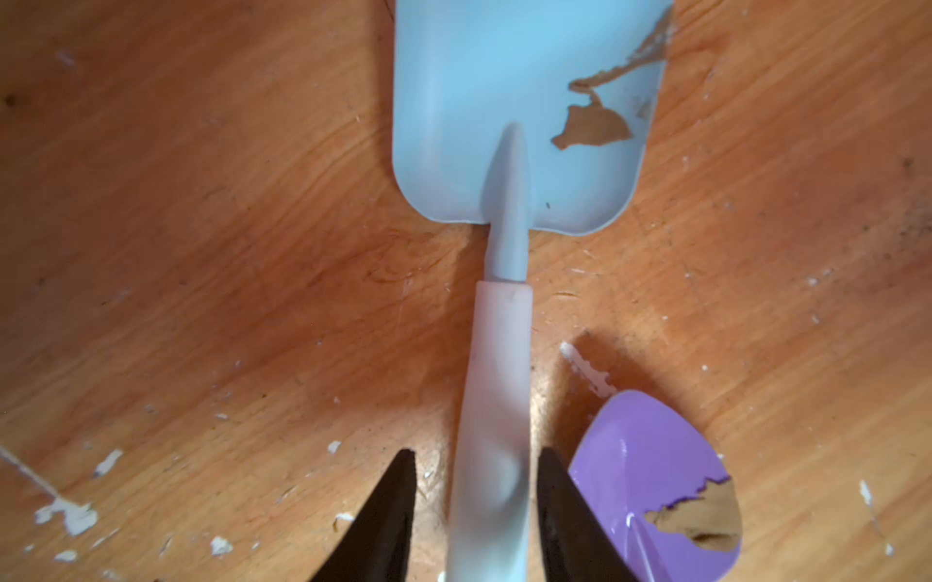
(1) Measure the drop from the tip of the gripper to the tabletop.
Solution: about 1.7 centimetres
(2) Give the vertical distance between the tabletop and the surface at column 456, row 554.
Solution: about 2.6 centimetres
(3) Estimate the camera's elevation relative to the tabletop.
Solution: about 10.3 centimetres
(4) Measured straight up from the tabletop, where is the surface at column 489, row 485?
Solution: about 2.6 centimetres
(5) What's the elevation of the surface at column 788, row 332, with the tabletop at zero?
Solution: about 0.0 centimetres
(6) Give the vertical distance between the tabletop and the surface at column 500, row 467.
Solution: about 2.5 centimetres
